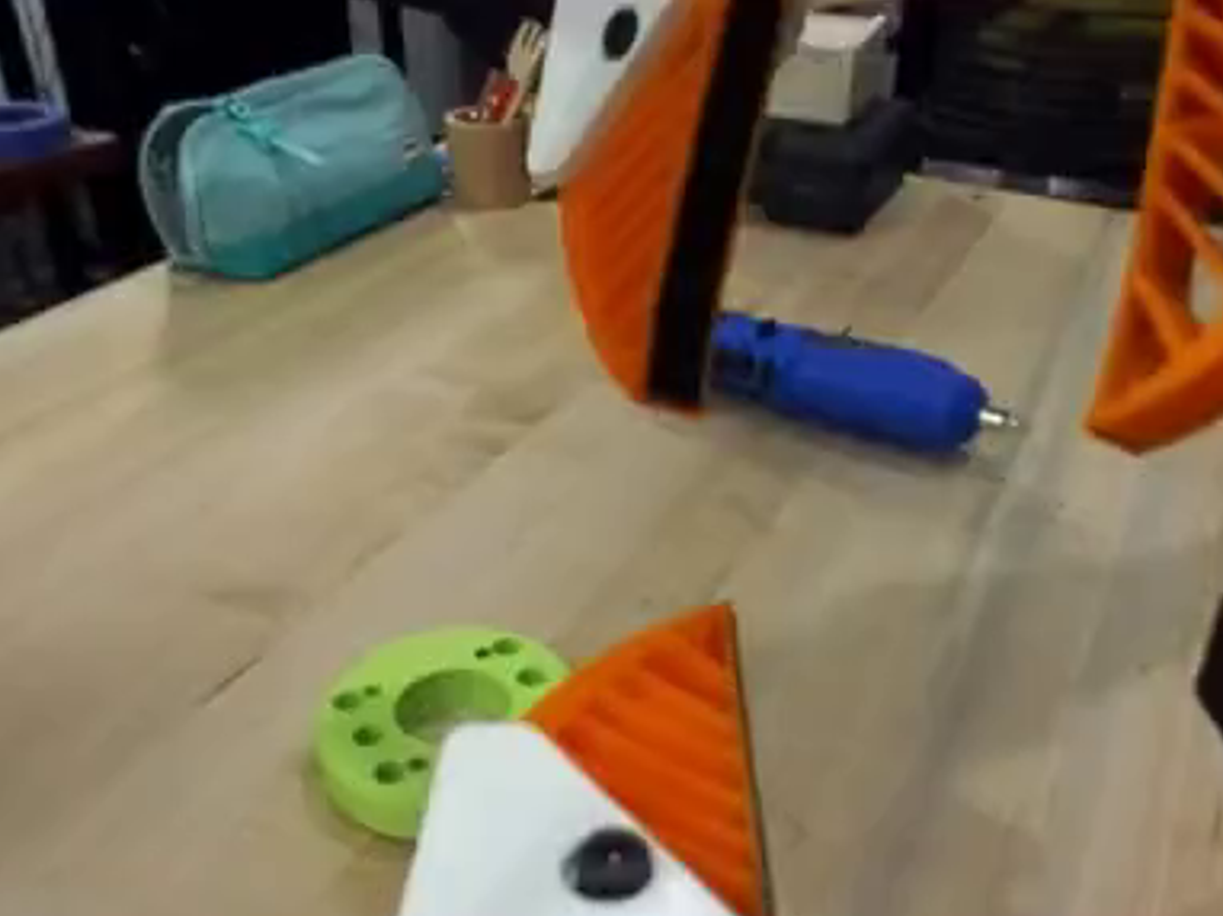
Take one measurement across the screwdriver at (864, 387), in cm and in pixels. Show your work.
Real size ≈ 4.6 cm
Endpoints: (854, 433), (875, 342)
Size in pixels = √((875 − 854)² + (433 − 342)²) = 93 px
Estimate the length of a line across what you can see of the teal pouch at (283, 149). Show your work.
Real size ≈ 11.4 cm
Endpoints: (265, 80), (312, 256)
Size in pixels = √((312 − 265)² + (256 − 80)²) = 182 px
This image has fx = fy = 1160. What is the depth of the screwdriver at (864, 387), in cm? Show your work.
Distance = focal length × real size / size in pixels = 1160 × 4.6 / 93 = 57.4 cm
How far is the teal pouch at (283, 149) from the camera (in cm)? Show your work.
Distance = focal length × real size / size in pixels = 1160 × 11.4 / 182 = 72.7 cm
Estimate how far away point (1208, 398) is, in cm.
15.7
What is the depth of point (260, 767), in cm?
39.3
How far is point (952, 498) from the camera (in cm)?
55.5
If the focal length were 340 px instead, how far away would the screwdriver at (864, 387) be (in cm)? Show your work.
Distance = focal length × real size / size in pixels = 340 × 4.6 / 93 = 16.8 cm
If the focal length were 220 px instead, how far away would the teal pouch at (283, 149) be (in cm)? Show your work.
Distance = focal length × real size / size in pixels = 220 × 11.4 / 182 = 13.8 cm
